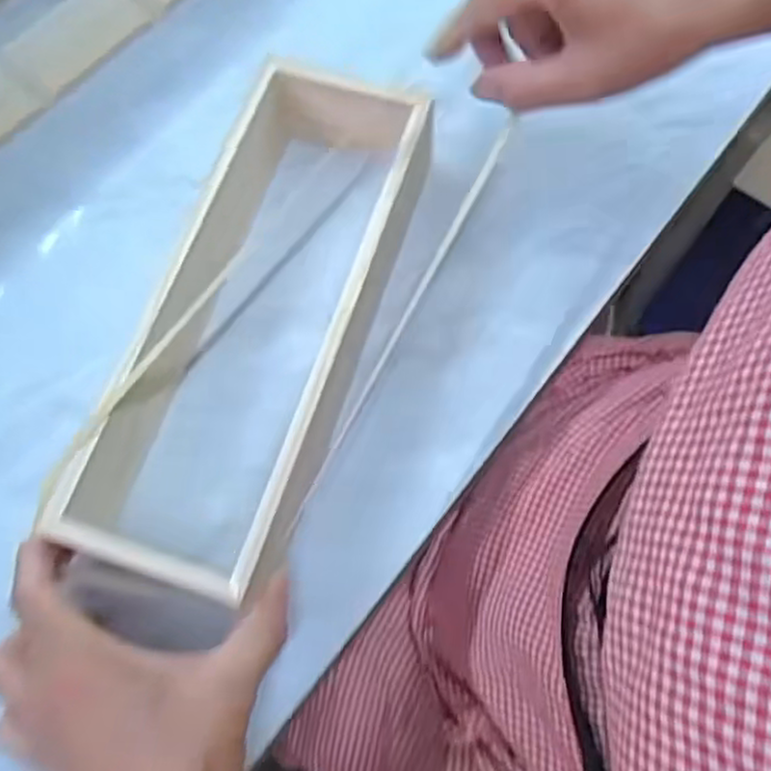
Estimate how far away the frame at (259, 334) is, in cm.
37.9
